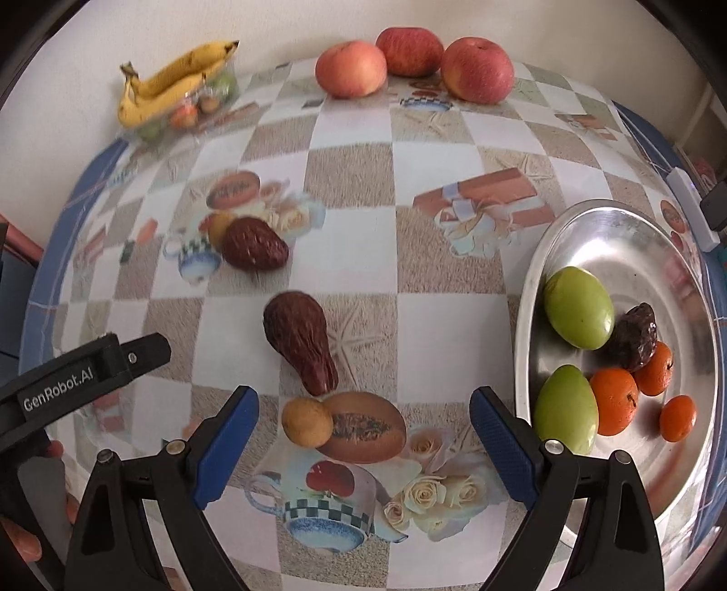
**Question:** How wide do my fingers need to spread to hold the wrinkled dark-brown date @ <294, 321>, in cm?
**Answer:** 2.6 cm

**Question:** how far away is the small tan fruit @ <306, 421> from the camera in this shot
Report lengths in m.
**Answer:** 0.119 m

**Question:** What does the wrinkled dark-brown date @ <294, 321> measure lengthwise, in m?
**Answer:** 0.051 m

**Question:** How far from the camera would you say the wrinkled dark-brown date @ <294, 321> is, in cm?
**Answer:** 12.7 cm

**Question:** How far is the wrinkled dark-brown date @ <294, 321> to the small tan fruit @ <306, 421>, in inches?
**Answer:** 1.8 in

